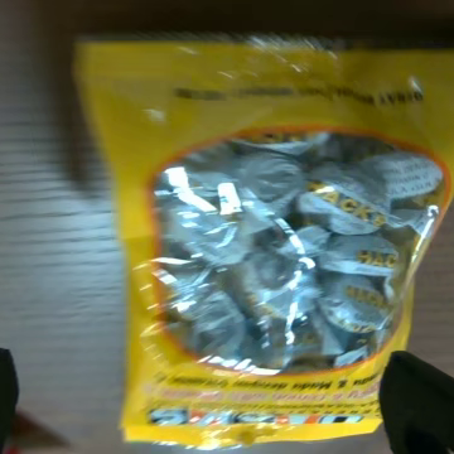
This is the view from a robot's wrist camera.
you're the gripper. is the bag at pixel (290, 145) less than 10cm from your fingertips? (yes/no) Yes
